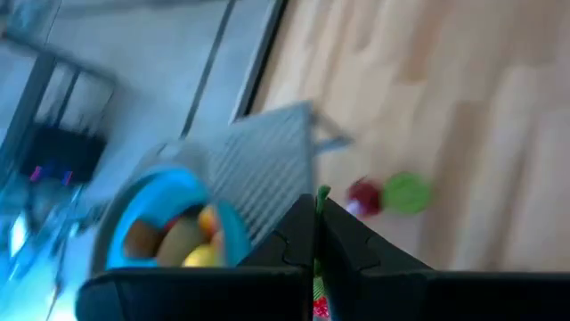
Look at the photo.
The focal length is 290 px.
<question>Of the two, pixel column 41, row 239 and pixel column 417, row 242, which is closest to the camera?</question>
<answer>Pixel column 417, row 242</answer>
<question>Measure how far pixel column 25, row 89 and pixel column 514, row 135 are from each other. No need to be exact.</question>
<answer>120 inches</answer>
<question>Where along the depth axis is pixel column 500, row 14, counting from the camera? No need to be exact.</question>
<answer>14 inches</answer>
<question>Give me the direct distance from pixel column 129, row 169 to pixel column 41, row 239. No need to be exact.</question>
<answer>52 inches</answer>
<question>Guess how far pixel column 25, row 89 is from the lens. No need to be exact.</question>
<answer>88 inches</answer>
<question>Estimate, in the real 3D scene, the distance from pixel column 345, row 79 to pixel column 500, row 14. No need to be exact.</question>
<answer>8 inches</answer>
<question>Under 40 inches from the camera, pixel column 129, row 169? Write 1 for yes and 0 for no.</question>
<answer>0</answer>
